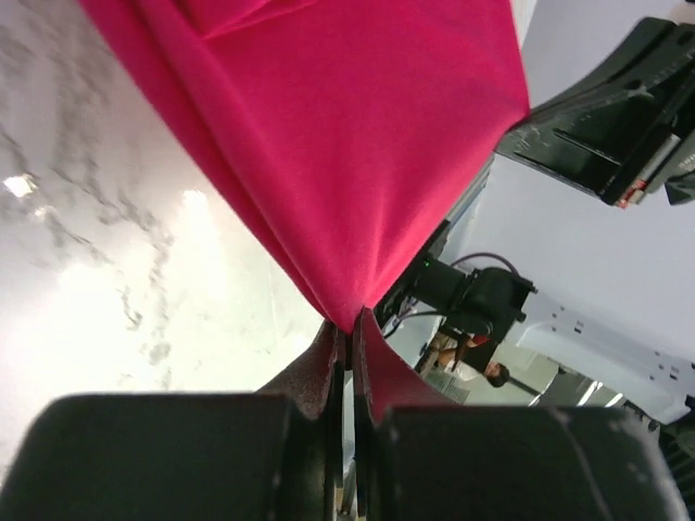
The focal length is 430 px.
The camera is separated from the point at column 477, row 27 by 0.208 metres.
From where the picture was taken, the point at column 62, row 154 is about 0.127 metres away.
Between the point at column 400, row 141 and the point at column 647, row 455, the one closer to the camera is the point at column 647, row 455.
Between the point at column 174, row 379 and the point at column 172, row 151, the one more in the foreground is the point at column 172, row 151.
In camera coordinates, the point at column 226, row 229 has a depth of 0.211 metres.
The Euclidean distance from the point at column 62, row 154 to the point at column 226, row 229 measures 0.089 metres.
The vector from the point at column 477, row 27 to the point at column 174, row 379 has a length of 0.240 metres.
